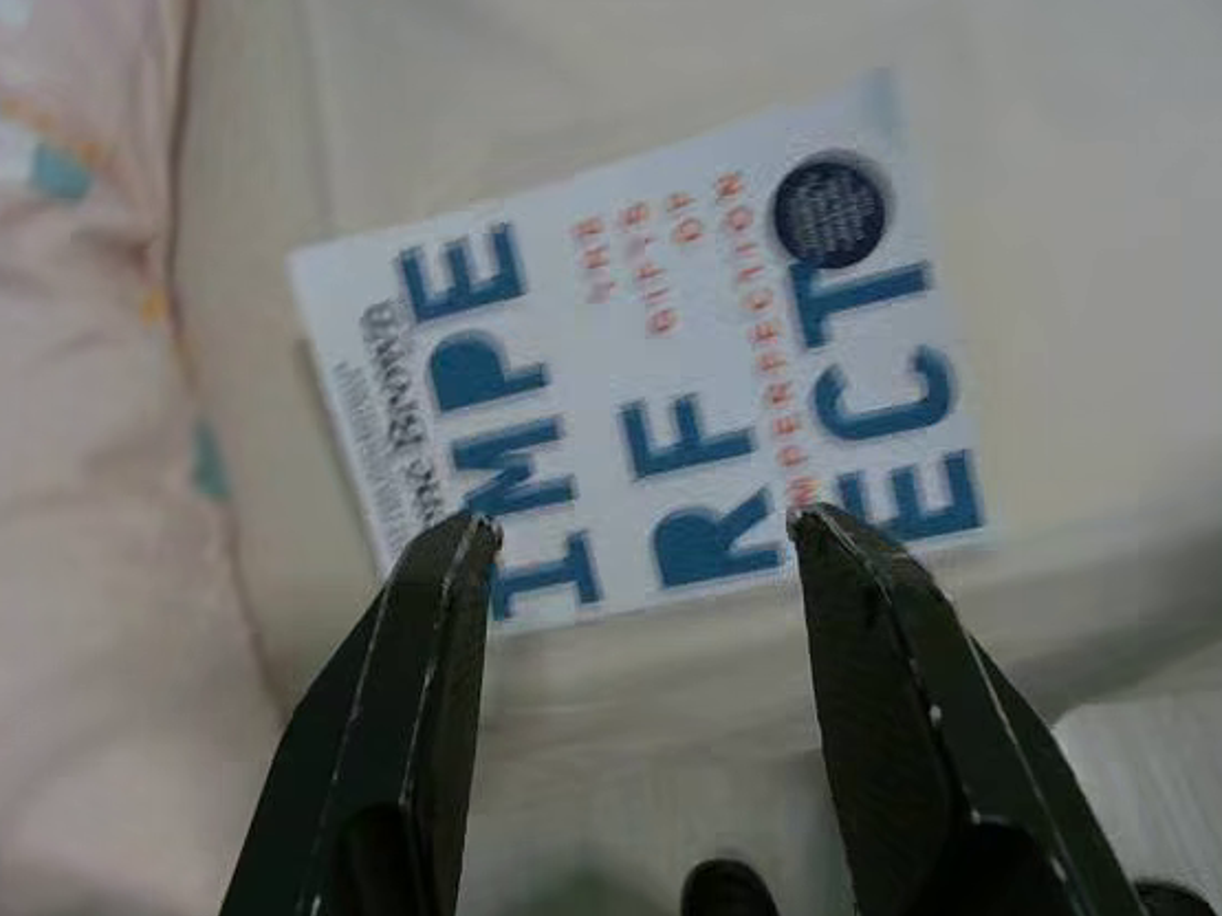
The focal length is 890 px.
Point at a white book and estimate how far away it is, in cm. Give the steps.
Location: (663, 388)
Edges: (354, 480), (940, 302)
Size in pixels = sqrt((940 - 354)^2 + (480 - 302)^2) = 612 px
True size: about 20.4 cm
Depth = focal length * true size / size in pixels = 890 * 20.4 / 612 = 29.7 cm
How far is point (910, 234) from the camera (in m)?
0.275
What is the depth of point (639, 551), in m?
0.300
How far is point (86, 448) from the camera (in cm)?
30.2
